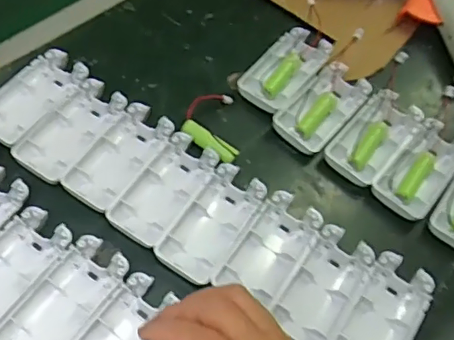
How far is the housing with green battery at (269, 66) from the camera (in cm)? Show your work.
Edges: (255, 106), (324, 39)
Physical size ≈ 8.5 cm
Size in pixels = √((324 − 255)² + (106 − 39)²) = 96 px
Focal length ≈ 520 px
Depth = focal length × physical size ÷ size in pixels = 520 × 8.5 ÷ 96 = 46.0 cm
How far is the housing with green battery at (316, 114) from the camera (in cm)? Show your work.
Edges: (364, 78), (297, 150)
Physical size ≈ 8.4 cm
Size in pixels = √((364 − 297)² + (150 − 78)²) = 98 px
Depth = focal length × physical size ÷ size in pixels = 520 × 8.4 ÷ 98 = 44.6 cm
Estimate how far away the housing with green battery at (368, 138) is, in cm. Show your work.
Edges: (414, 105), (346, 178)
Physical size ≈ 8.3 cm
Size in pixels = √((414 − 346)² + (178 − 105)²) = 100 px
Depth = focal length × physical size ÷ size in pixels = 520 × 8.3 ÷ 100 = 43.2 cm
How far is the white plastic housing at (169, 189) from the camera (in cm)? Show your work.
Edges: (211, 150), (133, 239)
Physical size ≈ 9.0 cm
Size in pixels = √((211 − 133)² + (239 − 150)²) = 118 px
Depth = focal length × physical size ÷ size in pixels = 520 × 9.0 ÷ 118 = 39.7 cm
